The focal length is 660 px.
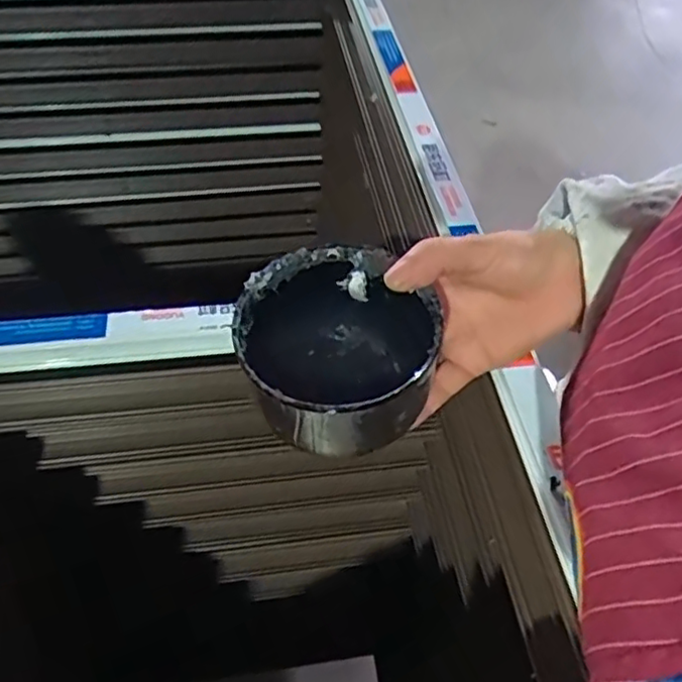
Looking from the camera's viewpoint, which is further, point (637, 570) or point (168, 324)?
point (168, 324)

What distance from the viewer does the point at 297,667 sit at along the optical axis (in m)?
1.160

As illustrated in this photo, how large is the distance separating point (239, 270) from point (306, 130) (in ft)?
1.433

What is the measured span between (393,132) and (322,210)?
2.766 ft

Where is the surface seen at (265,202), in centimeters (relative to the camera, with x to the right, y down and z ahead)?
(-16.9, -31.2, 148.9)

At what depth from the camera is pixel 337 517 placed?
0.726 metres

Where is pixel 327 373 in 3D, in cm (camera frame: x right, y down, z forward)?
(-0.8, 1.8, 36.6)

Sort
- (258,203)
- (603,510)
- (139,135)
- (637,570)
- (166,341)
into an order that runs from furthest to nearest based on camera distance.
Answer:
(258,203) > (139,135) > (166,341) > (603,510) > (637,570)

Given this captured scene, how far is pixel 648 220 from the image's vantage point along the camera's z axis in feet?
1.112

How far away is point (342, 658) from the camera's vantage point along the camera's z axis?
3.840 ft

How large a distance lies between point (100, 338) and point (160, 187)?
103.1 cm

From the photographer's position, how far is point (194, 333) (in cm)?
46.5

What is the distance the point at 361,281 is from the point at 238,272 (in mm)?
1341

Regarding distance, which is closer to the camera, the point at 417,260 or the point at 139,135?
the point at 417,260

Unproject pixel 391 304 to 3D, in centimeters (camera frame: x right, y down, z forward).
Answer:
(2.8, -2.0, 36.5)

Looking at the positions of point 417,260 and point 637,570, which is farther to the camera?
point 417,260

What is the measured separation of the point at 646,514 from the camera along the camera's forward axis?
21.8 cm

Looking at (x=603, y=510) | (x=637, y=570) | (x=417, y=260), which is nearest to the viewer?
(x=637, y=570)

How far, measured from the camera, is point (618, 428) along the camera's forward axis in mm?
245

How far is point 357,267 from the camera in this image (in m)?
0.362

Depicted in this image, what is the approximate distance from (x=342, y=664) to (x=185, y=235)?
94.2 centimetres

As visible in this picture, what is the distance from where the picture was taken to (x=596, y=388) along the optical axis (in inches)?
10.50

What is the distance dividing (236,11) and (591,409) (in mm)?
1098
